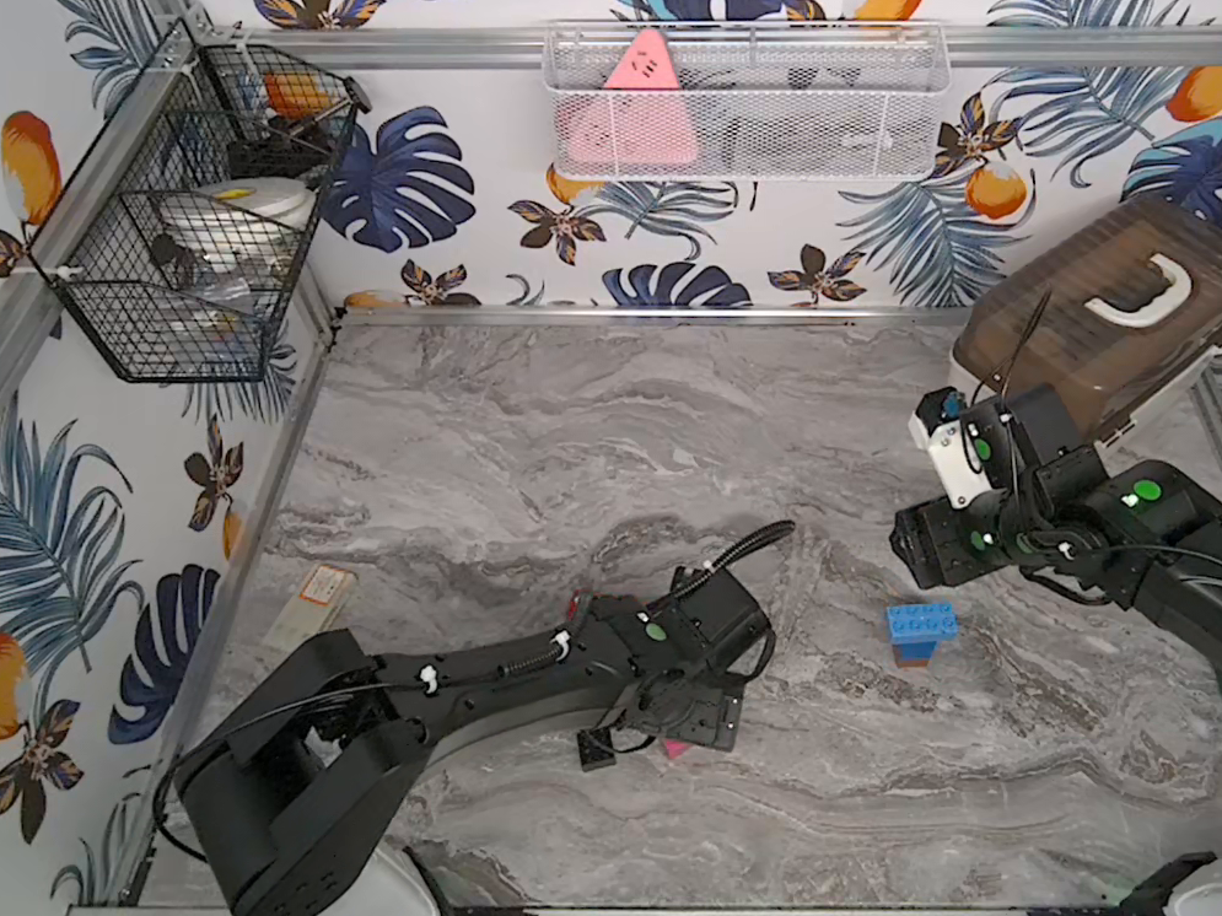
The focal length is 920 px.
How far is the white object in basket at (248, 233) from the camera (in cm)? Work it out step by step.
True size: about 11.0 cm
Edge pixels: (186, 233), (310, 233)
Size in the image = 310 - 186 = 124 px
Depth = focal length * true size / size in the image = 920 * 11.0 / 124 = 81.6 cm
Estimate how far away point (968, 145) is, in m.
1.079
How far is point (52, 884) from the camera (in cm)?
76.8
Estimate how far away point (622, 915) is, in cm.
79.7
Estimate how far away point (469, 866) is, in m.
0.815
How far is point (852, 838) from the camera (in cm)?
82.9
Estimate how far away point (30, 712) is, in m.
0.744
